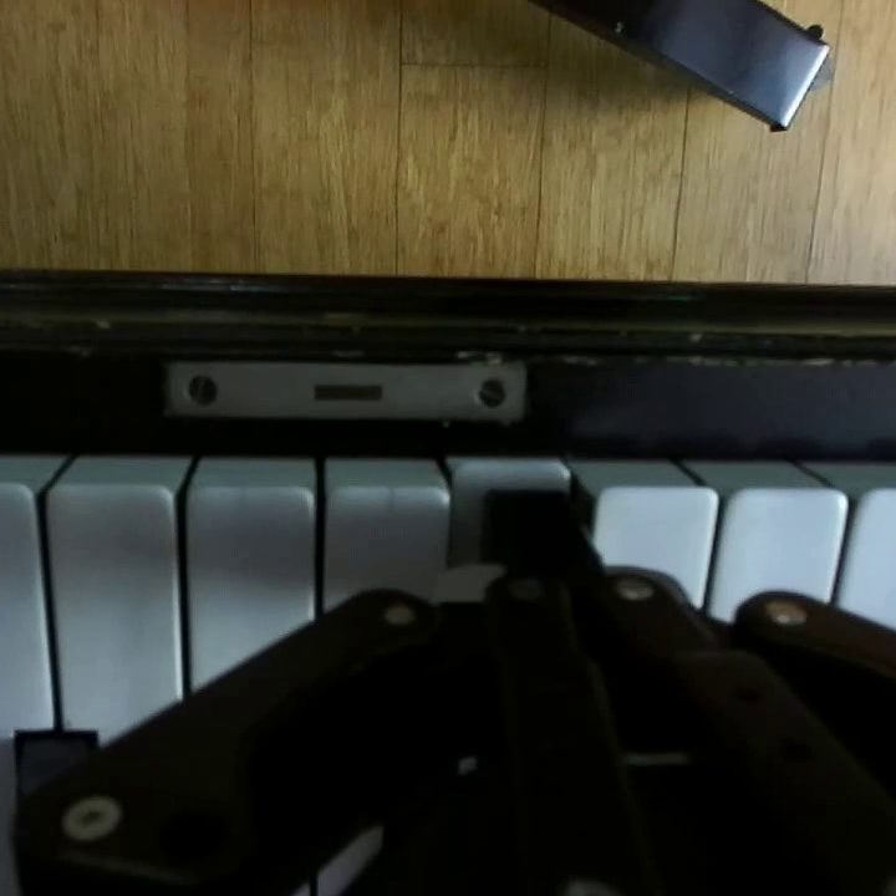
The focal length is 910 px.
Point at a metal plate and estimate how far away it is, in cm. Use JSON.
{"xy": [349, 375], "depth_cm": 17.2}
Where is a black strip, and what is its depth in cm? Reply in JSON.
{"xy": [797, 405], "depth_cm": 17.8}
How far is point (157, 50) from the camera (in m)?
0.81
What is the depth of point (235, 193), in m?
0.84
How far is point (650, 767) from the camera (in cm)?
9.6
